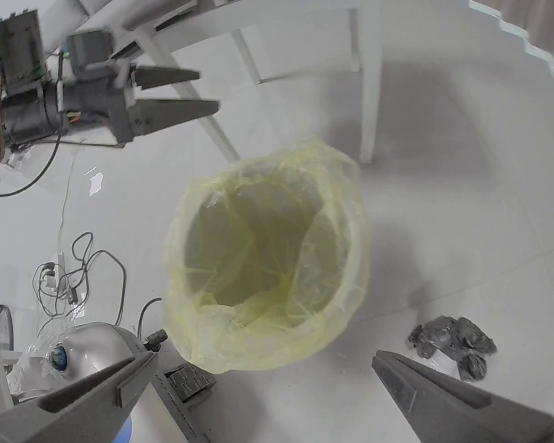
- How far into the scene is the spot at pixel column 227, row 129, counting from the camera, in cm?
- 71.6 cm
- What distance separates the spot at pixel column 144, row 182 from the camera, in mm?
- 734 mm
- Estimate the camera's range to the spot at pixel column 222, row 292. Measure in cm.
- 31.5 cm
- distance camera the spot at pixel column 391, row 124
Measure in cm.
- 56.6 cm
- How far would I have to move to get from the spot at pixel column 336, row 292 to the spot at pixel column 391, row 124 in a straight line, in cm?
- 52.8 cm
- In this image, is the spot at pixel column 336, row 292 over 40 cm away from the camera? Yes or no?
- no
